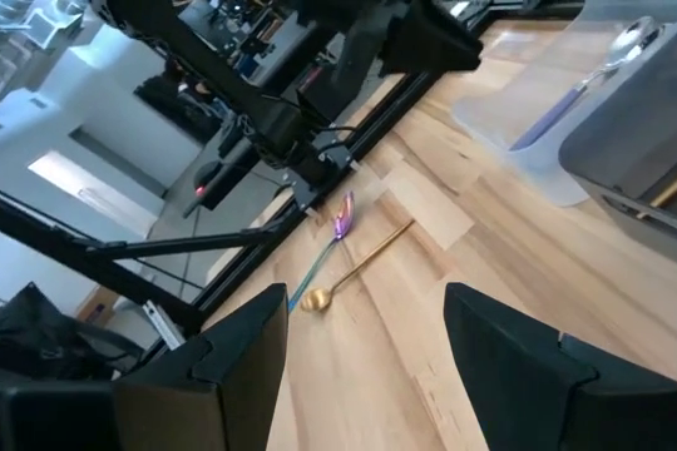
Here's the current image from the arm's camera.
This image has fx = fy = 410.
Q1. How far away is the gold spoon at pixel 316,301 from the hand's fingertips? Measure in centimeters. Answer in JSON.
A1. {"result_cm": 40.3}

